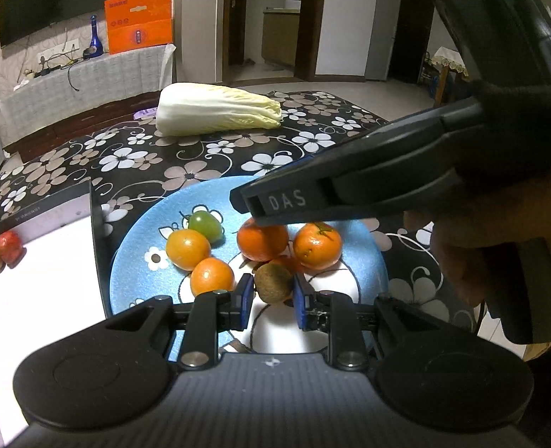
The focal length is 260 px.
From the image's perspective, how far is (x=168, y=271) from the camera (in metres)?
0.200

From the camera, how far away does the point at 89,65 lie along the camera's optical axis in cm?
103.0

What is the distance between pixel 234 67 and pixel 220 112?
2.887 m

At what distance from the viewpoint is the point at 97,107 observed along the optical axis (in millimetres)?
1242

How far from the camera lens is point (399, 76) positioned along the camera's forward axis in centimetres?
327.2

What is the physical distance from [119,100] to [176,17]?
2.596 feet

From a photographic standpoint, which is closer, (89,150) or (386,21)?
(89,150)

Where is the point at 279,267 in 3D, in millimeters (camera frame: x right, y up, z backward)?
(2, -25, -151)

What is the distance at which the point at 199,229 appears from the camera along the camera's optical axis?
0.212m

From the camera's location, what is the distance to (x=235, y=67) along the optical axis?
105.62 inches

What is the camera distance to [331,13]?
6.442ft

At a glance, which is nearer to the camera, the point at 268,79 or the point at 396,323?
the point at 396,323

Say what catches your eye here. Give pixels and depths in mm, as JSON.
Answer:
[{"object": "small brown fruit", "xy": [273, 282], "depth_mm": 146}, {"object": "bigger yellow-orange tomato", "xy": [187, 248], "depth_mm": 189}, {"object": "orange tomato", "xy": [212, 276], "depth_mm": 171}, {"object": "blue plate", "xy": [132, 265], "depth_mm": 181}, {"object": "green tomato", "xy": [205, 226], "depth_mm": 214}]

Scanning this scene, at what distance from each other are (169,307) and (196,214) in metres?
0.138

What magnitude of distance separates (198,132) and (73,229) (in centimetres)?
23.6

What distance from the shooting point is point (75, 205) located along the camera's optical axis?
224 mm

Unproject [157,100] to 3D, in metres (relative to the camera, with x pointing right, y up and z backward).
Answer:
(-0.757, 0.791, -1.451)

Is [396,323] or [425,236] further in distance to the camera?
[425,236]
